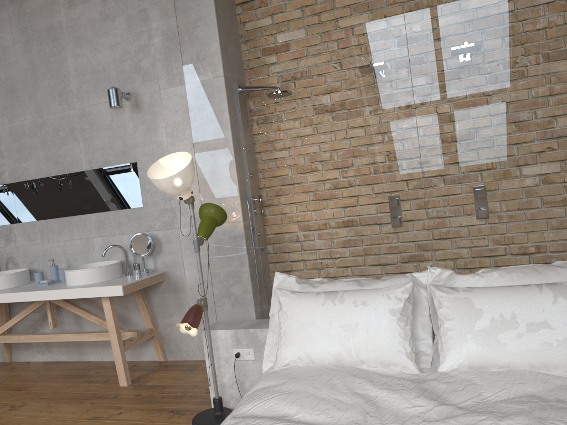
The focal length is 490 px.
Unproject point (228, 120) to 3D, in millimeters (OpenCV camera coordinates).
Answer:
(-345, -580, 3108)

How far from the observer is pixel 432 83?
2695mm

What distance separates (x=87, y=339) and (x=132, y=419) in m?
1.24

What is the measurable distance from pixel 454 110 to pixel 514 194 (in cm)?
55

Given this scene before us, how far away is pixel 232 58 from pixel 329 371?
1.95 meters

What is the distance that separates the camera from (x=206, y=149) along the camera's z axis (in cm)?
317

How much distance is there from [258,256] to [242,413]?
1.17m

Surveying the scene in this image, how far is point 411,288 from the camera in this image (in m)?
2.37

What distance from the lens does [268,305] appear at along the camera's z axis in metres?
3.12

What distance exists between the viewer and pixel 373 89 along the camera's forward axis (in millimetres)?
2803

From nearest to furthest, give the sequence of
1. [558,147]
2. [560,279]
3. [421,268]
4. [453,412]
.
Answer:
1. [453,412]
2. [560,279]
3. [558,147]
4. [421,268]

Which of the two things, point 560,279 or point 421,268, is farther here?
point 421,268

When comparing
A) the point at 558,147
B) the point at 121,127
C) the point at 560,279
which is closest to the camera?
the point at 560,279

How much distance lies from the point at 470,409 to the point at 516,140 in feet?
4.72

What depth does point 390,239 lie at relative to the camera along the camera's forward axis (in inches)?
112

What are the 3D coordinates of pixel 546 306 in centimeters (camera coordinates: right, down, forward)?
(112, 40, 209)

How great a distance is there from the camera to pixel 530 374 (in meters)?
1.99

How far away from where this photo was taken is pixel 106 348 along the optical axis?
4.35 metres

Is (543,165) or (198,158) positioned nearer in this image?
(543,165)

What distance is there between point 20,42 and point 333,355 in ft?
13.0

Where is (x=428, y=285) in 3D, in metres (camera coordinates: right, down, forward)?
(0.75, 0.38, 2.56)

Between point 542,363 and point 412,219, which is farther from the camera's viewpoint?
point 412,219

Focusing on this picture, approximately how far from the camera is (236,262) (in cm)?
317
